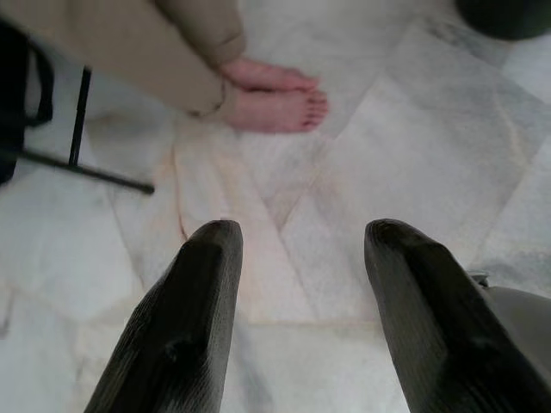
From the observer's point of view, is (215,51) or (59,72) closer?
(215,51)

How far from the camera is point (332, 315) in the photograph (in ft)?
2.158

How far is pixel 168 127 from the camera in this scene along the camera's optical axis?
2.682ft

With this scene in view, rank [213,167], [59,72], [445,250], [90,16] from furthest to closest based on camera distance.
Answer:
[59,72] → [213,167] → [90,16] → [445,250]

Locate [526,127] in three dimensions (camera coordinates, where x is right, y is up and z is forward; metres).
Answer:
(0.450, 0.141, 0.636)

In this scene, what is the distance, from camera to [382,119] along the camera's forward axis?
2.273 feet

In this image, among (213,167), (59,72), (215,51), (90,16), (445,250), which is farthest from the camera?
(59,72)

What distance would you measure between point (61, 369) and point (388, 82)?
961 mm

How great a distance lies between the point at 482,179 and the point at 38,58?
103.6 cm

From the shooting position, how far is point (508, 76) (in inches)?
25.79

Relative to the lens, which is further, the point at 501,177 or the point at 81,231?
the point at 81,231

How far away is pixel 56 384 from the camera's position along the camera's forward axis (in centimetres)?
81.2

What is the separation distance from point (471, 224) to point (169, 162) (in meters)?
0.631

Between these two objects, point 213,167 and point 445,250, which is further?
point 213,167

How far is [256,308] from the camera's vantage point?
0.691 meters

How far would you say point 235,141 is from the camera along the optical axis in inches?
29.85

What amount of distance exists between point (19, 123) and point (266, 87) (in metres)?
0.578

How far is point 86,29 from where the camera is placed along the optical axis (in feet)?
1.240

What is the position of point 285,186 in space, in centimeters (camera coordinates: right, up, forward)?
(1.6, 3.9, 71.5)

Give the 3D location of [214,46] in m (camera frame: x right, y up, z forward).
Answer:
(-0.107, 0.273, 0.601)

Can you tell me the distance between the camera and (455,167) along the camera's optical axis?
650 mm

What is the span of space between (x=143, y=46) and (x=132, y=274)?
0.519 meters

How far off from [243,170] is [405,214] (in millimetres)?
334
